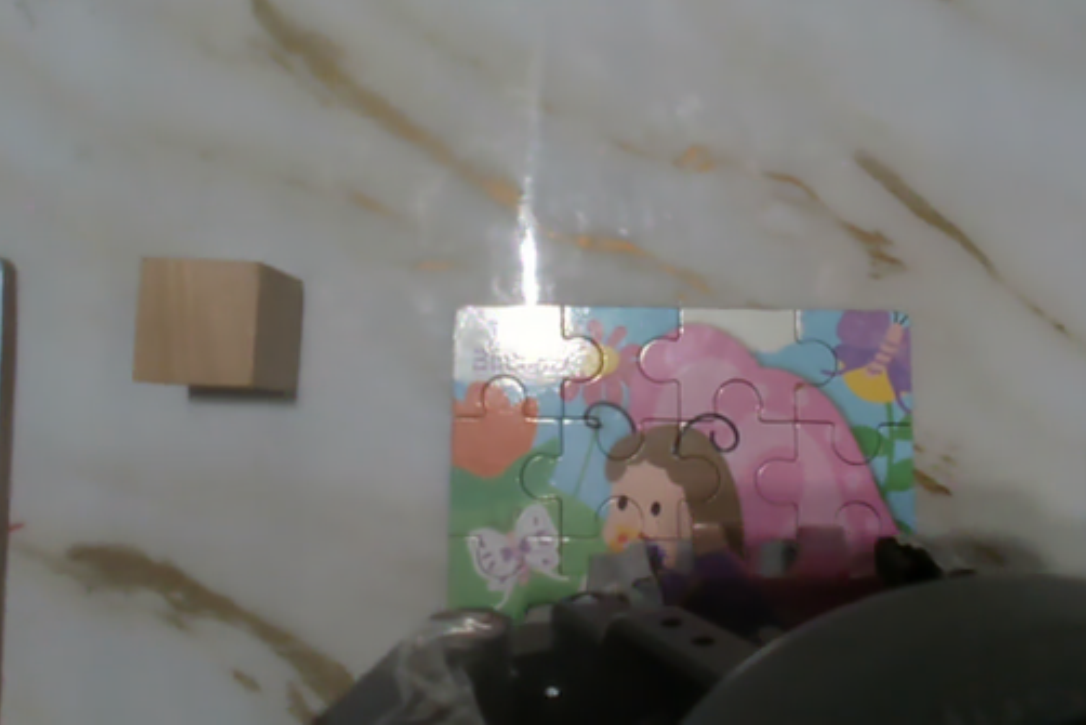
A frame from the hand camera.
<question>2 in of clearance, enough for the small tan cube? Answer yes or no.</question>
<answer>Yes</answer>
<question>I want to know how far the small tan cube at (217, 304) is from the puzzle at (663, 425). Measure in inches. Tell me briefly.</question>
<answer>Roughly 4.5 in in a straight line.</answer>
